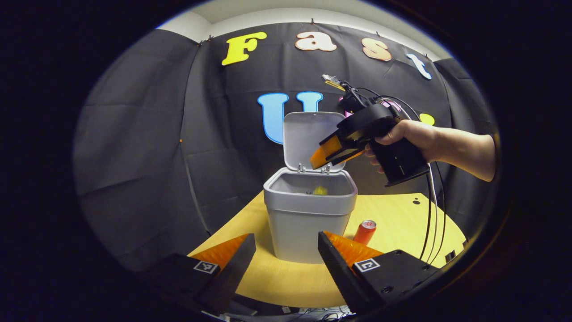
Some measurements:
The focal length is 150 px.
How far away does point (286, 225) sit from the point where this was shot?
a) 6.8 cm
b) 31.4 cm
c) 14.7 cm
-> b
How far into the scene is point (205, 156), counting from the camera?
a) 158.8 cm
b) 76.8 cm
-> b
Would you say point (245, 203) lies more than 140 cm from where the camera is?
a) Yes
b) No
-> b
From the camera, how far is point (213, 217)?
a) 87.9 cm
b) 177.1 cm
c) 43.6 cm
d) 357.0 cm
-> a
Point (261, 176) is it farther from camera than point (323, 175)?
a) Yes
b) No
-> a
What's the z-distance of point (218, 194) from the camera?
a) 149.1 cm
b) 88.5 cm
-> b
